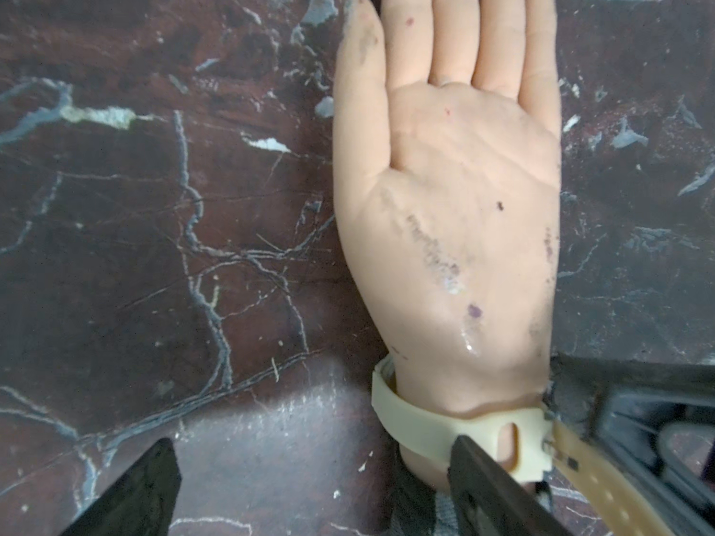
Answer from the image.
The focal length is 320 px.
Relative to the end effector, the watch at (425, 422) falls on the right.
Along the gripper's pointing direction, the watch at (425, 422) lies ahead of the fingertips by 0.008 metres.
